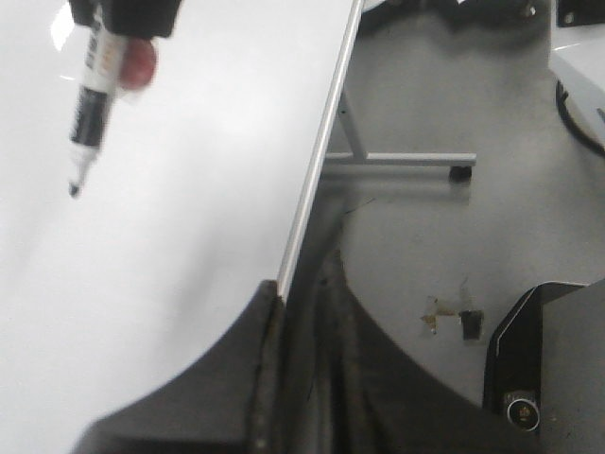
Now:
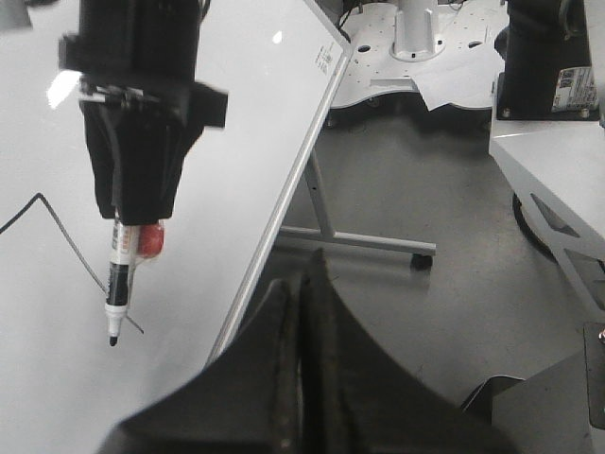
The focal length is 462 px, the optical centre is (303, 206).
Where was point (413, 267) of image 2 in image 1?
[452, 179]
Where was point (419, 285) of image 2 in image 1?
[459, 196]
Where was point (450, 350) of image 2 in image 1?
[495, 259]
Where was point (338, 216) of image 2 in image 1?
[370, 134]
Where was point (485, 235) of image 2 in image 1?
[527, 137]
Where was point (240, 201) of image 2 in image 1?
[274, 154]
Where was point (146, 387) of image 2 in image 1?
hidden
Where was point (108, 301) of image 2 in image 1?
moved
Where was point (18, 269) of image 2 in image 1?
[67, 263]
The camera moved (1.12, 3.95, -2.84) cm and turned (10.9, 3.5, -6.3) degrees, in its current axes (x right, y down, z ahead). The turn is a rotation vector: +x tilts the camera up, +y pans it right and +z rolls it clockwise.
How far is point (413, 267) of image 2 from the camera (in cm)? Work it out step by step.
Match in image 1: (452, 179)
Lens distortion: small
With the camera's turn undone = (452, 179) rotated by (-10.9, -3.5, 6.3) degrees = (420, 282)
Disparity in y = 282 - 267 = 15 px
Pixels from centre = 282 - 206 = 76 px
Depth = (focal length * move down - pixels from centre * move ahead) / disparity = (462 * 3.95 - 76 * (-2.84)) / 15 = (1824.9 - (-215.84)) / 15 = 2040.74 / 15 = 136.0 cm
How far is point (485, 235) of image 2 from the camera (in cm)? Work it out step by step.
Match in image 1: (527, 137)
Lens distortion: small
With the camera's turn undone = (527, 137) rotated by (-10.9, -3.5, 6.3) degrees = (493, 249)
Disparity in y = 249 - 235 = 14 px
Pixels from centre = 249 - 206 = 43 px
Depth = (focal length * move down - pixels from centre * move ahead) / disparity = (462 * 3.95 - 43 * (-2.84)) / 14 = (1824.9 - (-122.12)) / 14 = 1947.02 / 14 = 139.1 cm
